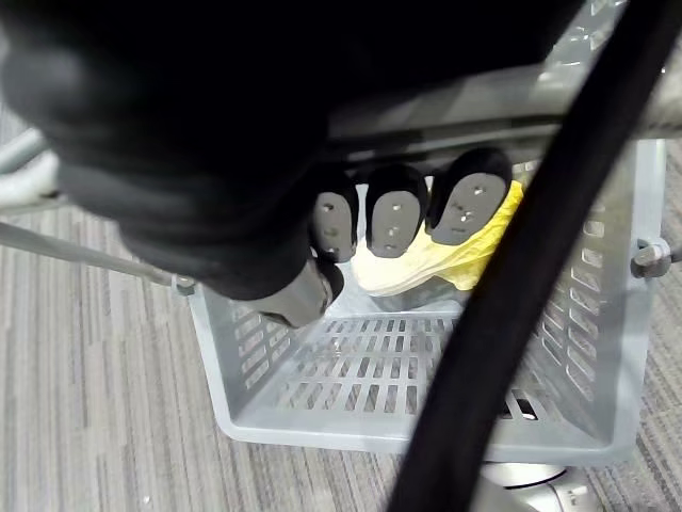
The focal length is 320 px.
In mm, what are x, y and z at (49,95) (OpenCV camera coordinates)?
(-37, -23, 42)

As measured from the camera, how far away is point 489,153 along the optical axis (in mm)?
76

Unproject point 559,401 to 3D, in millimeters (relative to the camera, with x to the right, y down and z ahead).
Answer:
(165, 97, 233)

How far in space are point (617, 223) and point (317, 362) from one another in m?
0.269

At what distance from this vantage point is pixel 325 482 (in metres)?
0.582

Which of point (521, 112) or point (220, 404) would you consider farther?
point (220, 404)

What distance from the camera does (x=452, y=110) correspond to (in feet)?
0.222

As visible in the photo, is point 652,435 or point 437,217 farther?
point 652,435

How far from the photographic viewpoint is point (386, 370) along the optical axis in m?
0.311

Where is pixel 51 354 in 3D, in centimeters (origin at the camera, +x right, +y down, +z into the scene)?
(-72.6, 22.3, 82.7)

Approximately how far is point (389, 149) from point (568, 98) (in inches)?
1.44

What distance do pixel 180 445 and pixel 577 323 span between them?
74.7 cm

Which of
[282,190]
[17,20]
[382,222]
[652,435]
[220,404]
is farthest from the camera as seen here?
[652,435]

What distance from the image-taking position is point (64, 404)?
77.4 centimetres

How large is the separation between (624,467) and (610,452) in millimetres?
395

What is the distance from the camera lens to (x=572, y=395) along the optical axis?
226mm

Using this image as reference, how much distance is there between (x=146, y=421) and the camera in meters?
0.714

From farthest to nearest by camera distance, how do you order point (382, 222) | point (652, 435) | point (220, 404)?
point (652, 435), point (220, 404), point (382, 222)

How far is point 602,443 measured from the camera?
206 millimetres

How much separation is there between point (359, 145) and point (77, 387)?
3.271 ft

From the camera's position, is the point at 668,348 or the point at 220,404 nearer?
the point at 220,404

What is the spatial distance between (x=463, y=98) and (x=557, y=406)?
0.255 m

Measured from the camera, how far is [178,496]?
63.6cm
